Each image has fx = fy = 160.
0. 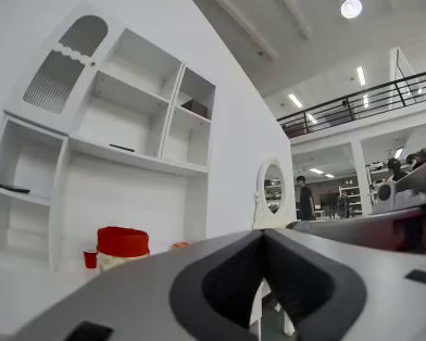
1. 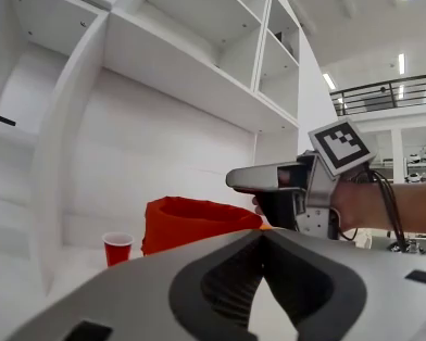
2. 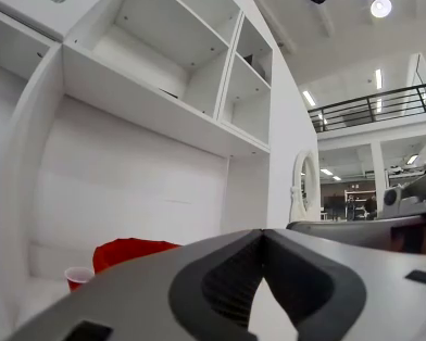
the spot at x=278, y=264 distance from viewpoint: 86 mm
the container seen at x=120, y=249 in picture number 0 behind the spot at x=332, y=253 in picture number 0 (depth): 451 mm
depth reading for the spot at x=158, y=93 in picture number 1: 496 mm
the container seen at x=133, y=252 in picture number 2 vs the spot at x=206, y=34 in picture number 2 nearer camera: the container seen at x=133, y=252 in picture number 2
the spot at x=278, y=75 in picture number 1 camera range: 663 mm
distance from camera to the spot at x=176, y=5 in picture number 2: 353 mm
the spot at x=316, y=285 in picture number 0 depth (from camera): 60 mm
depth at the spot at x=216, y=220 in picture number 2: 742 mm
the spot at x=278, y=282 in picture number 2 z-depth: 87 mm
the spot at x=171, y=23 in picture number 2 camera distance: 415 mm
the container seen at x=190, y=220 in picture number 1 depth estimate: 201 mm
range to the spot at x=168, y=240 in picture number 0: 1003 mm
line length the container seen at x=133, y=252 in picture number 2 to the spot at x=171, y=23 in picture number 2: 623 mm
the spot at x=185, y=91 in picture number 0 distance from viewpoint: 1138 mm
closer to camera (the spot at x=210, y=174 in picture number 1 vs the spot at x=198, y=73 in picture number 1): the spot at x=198, y=73 in picture number 1
